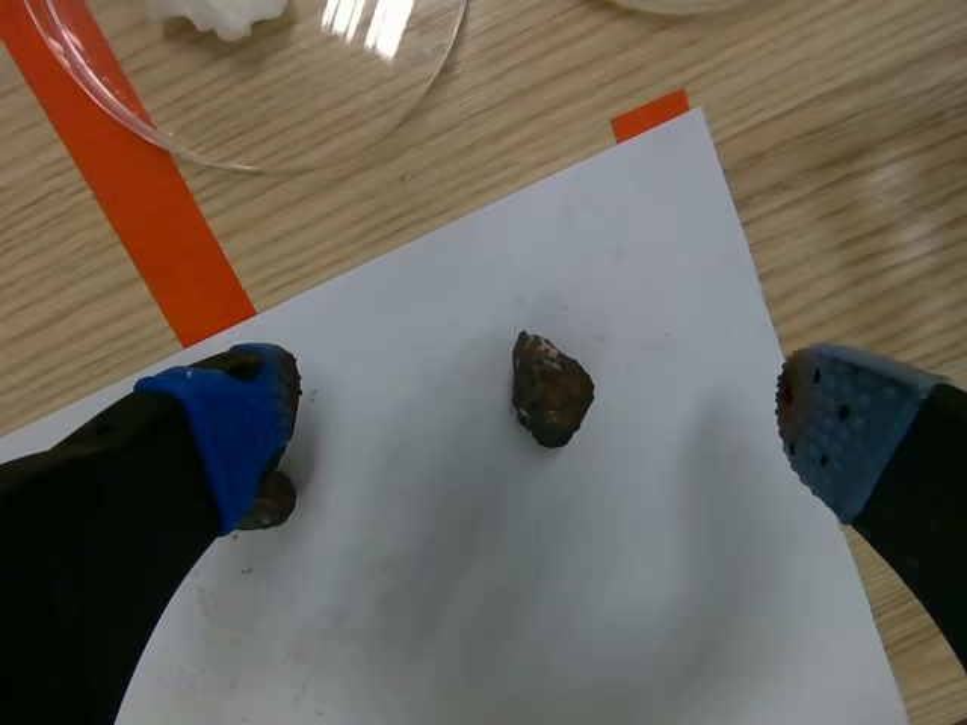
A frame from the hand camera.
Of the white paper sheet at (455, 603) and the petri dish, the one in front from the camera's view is the petri dish.
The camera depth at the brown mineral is 5 inches.
